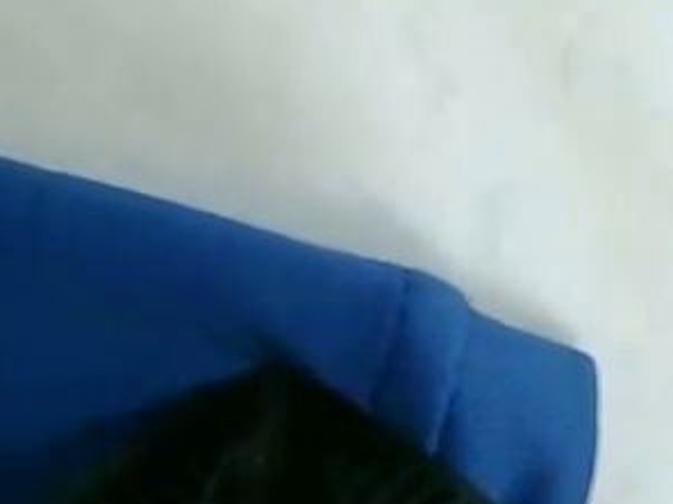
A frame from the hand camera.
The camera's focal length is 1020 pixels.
### Estimate the distance from the camera to pixel column 289, row 407. Measure in inches. Tell me briefly.
The scene depth at pixel column 289, row 407 is 5 inches.

### depth from camera for pixel column 426, row 378
Measure in inches. Use a full sentence.
Looking through the camera, pixel column 426, row 378 is about 5 inches away.

### If I'm looking through this camera, how far away is pixel column 244, row 87? Measure in inches. Use a full sentence.
The camera sees pixel column 244, row 87 at a depth of 5 inches.

